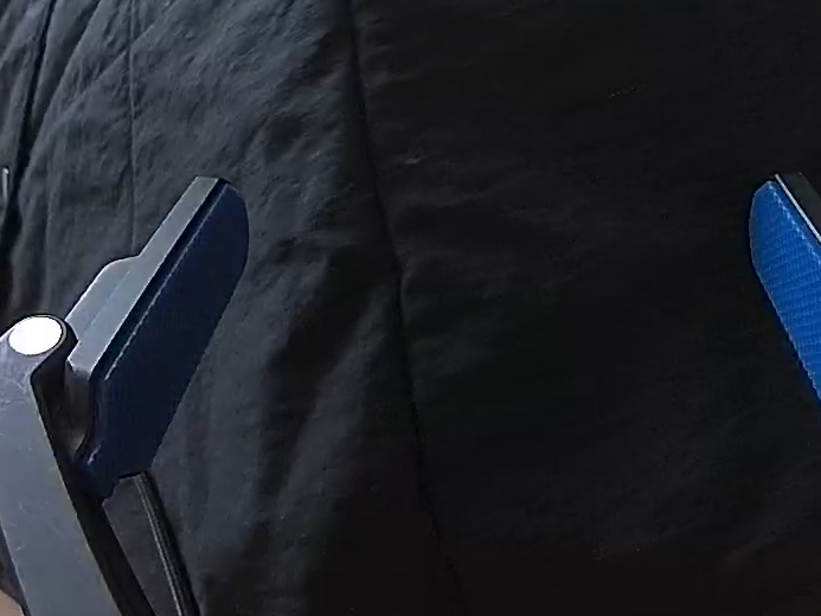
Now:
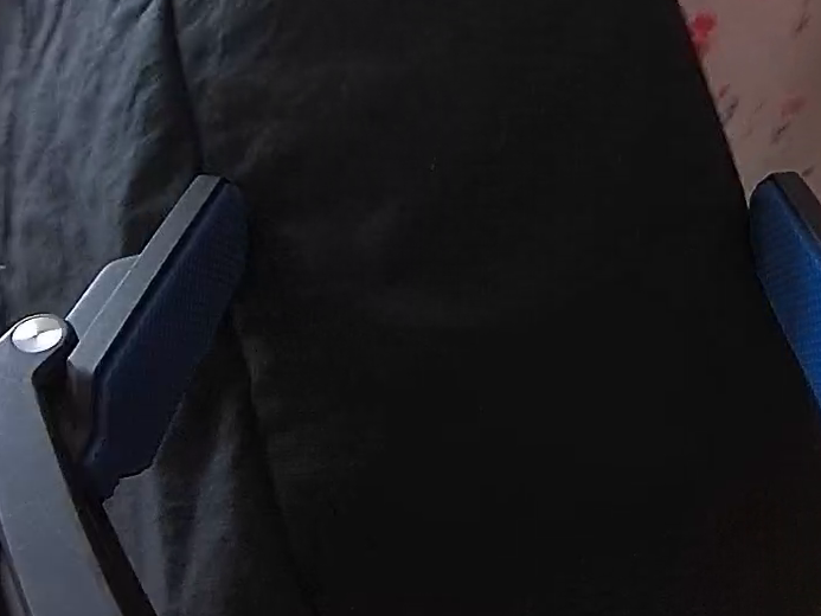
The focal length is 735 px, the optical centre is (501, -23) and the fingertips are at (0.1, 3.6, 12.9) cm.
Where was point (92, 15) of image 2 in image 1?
out of view
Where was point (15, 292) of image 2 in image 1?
[45, 193]
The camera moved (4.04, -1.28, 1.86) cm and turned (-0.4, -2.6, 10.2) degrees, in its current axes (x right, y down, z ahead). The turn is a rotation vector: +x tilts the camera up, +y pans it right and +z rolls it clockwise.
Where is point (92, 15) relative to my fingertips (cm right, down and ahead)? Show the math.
In image 1: out of view, so can't triangulate
Estimated depth ≈ 19.1 cm
Right of the camera ≈ -11.9 cm
Down from the camera ≈ 1.1 cm
Offset = (right, down, depth) - fingertips = (-11.9, 1.1, 19.1) - (0.1, 3.6, 12.9) = (-12.0, -2.5, 6.2) cm
Between the fingers? no
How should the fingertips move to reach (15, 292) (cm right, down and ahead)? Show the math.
In image 1: (45, 193)
Lens distortion: too large to triangulate
Estimated depth ≈ 22.3 cm
Right of the camera ≈ -19.1 cm
Down from the camera ≈ 12.4 cm
Offset = (right, down, depth) - fingertips = (-19.1, 12.4, 22.3) - (0.1, 3.6, 12.9) = (-19.2, 8.8, 9.4) cm
Between the fingers? no
